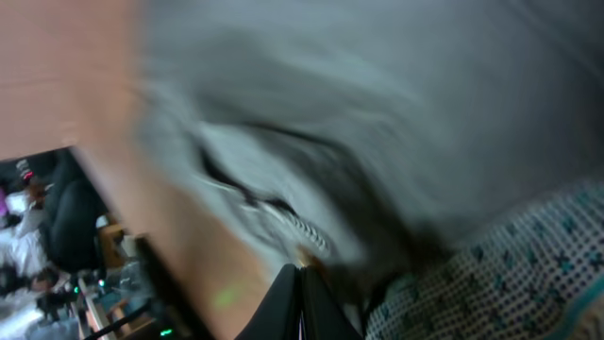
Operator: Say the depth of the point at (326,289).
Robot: ~7.5 cm.
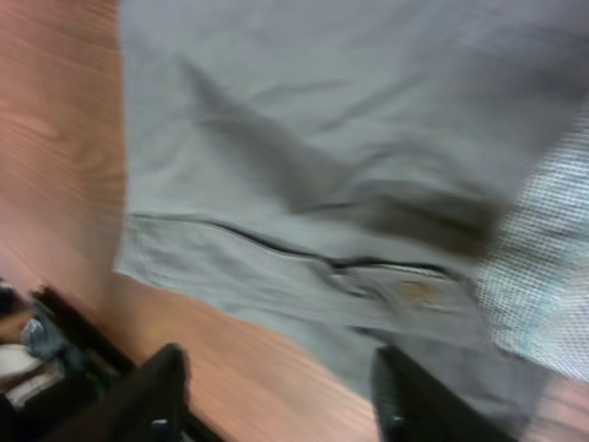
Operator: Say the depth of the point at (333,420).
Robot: ~26.2 cm.
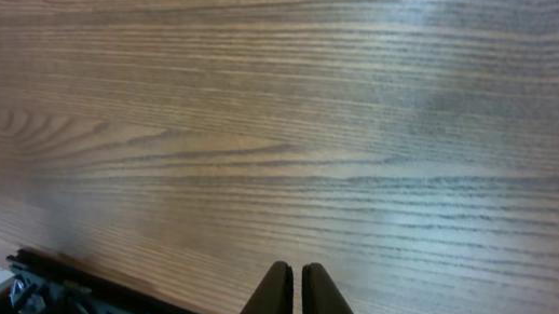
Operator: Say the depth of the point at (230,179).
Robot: ~27.9 cm.
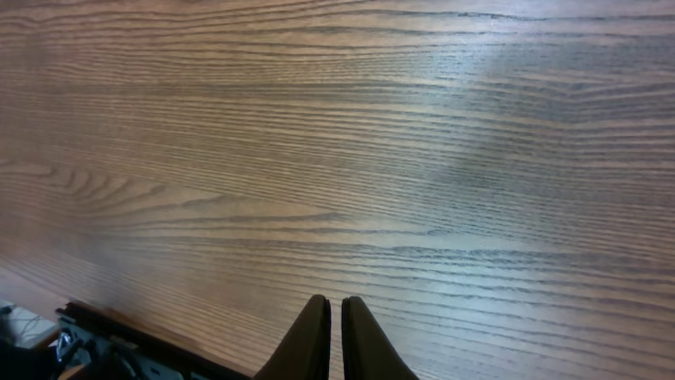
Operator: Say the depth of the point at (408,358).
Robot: ~26.4 cm.
